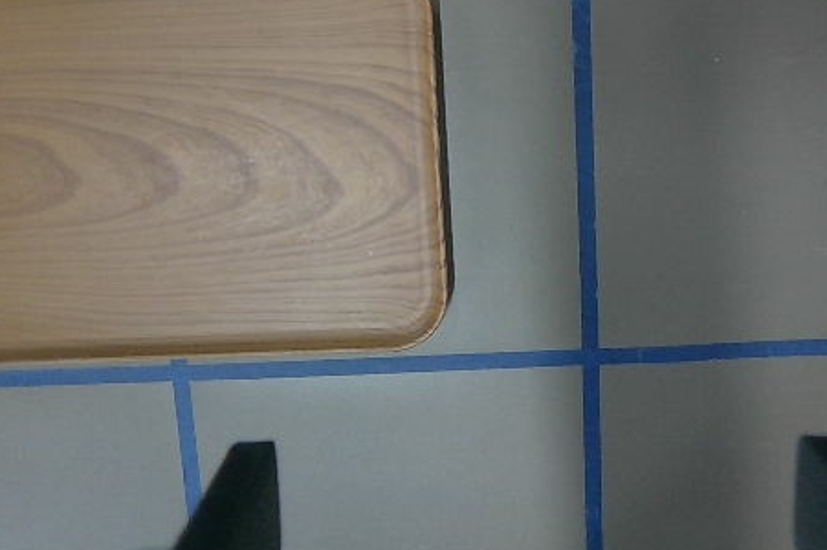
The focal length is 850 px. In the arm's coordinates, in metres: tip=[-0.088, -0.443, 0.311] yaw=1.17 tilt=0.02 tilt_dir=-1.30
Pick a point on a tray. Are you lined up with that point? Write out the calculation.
Tray: pixel (164, 156)
Spot straight below the gripper: (499, 185)
Gap right in the image ~ -0.190 m
Gap up in the image ~ 0.020 m
Image right, in the arm's axes = (cos(yaw), sin(yaw)) = (cos(1.17), sin(1.17)) = (0.390, 0.921)
Image up, in the arm's axes = (-sin(yaw), cos(yaw)) = (-0.921, 0.390)
Move = gap right * image right + gap up * image up = -0.190 * (0.390, 0.921) + 0.020 * (-0.921, 0.390) = (-0.093, -0.167) m
Goal = tip + move = (-0.088, -0.443) + (-0.093, -0.167) = (-0.181, -0.610) m
Length of the move = sqrt((-0.093)**2 + (-0.167)**2) = 0.191 m
Lined up (within 0.02 m)? 0.191 >= 0.02, so no
